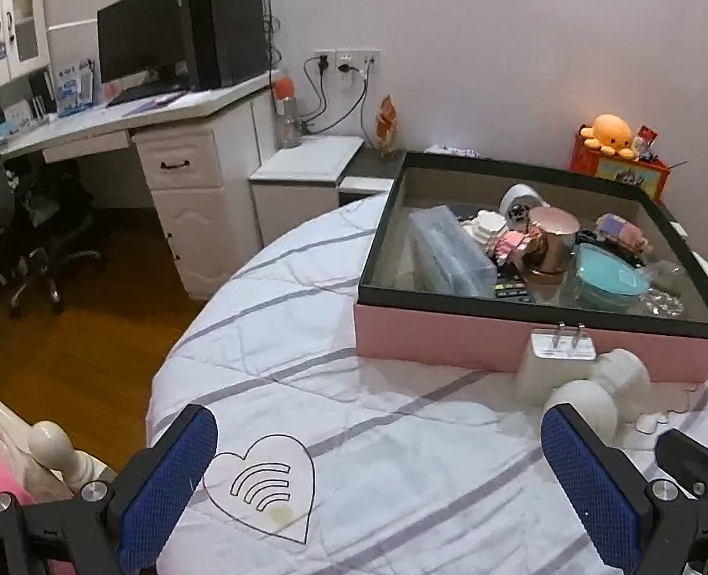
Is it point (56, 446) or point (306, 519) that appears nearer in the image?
point (306, 519)

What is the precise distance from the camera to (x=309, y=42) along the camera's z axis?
1.23 meters

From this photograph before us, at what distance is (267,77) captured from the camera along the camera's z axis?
1.22 metres

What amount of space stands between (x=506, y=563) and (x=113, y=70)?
1.88 m

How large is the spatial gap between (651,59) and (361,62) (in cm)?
108.2

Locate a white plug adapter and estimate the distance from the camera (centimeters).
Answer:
[554, 356], 19.7 centimeters

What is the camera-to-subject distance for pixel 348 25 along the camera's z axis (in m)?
1.16

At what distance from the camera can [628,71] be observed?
0.98m

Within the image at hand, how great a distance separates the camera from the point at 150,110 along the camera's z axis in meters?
0.98

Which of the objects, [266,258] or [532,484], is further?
[266,258]

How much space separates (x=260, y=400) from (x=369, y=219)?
23.0 centimetres

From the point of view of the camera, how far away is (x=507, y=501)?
17.3 cm

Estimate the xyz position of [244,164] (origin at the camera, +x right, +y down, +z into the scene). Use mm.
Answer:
(-352, -393, 1179)

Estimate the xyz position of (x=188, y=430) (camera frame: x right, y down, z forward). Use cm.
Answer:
(-4.4, 3.8, 9.3)

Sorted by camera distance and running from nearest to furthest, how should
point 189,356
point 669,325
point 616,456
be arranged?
point 616,456
point 669,325
point 189,356

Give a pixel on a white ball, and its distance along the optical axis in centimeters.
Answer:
(586, 401), 17.9 centimeters

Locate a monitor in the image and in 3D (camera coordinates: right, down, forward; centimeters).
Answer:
(144,38), at (-83.8, -97.5, 114.5)

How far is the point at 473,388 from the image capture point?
23.5 cm

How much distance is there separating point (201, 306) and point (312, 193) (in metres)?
0.60

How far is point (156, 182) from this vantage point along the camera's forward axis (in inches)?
43.23
